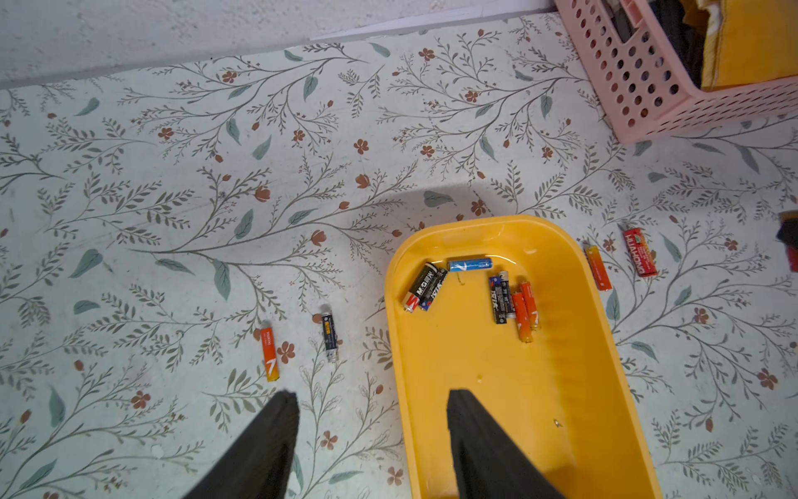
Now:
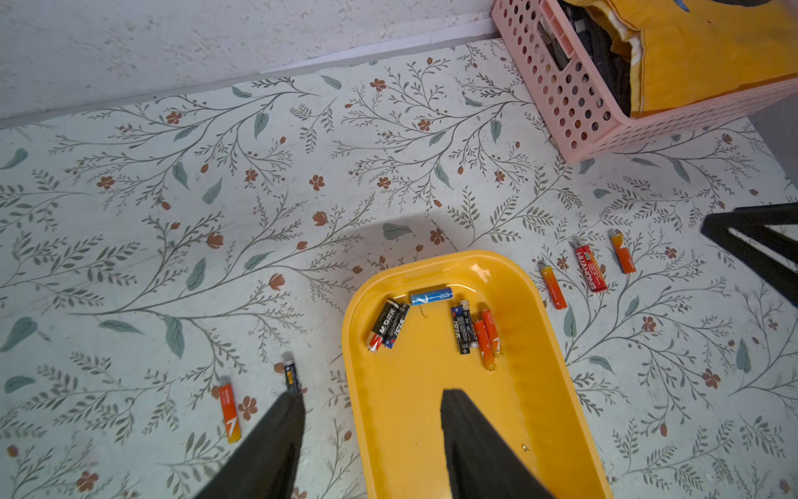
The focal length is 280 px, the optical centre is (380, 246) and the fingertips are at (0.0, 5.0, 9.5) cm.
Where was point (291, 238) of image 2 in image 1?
[333, 198]
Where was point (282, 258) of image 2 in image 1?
[324, 215]
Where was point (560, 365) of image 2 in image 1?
[608, 343]
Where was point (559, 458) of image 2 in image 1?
[598, 437]
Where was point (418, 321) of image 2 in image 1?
[455, 288]
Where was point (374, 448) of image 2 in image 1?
[409, 401]
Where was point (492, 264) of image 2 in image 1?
[539, 233]
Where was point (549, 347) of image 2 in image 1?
[597, 323]
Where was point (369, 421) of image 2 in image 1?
[405, 376]
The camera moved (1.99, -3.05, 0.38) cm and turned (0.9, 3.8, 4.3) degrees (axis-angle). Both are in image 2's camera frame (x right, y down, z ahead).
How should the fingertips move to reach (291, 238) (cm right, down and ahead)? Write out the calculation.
In image 1: (333, 198)
Lens distortion: small, but non-square pixels can throw off triangulation
Depth ≈ 28.5 cm
Right of the camera = (x - centre x) × depth / focal length = (291 - 380) × 28.5 / 280 = -9.1 cm
Down from the camera = (y - centre y) × depth / focal length = (238 - 246) × 28.5 / 280 = -0.8 cm
Offset = (right, down, depth) - fingertips = (-9.1, -0.8, 28.5) - (0.0, 5.0, 9.5) = (-9.1, -5.8, 19.0) cm
Between the fingers? no
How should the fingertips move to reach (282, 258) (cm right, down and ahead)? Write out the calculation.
In image 1: (324, 215)
Lens distortion: small, but non-square pixels can throw off triangulation
Depth ≈ 27.9 cm
Right of the camera = (x - centre x) × depth / focal length = (282 - 380) × 27.9 / 280 = -9.8 cm
Down from the camera = (y - centre y) × depth / focal length = (258 - 246) × 27.9 / 280 = 1.2 cm
Offset = (right, down, depth) - fingertips = (-9.8, 1.2, 27.9) - (0.0, 5.0, 9.5) = (-9.8, -3.8, 18.4) cm
Between the fingers? no
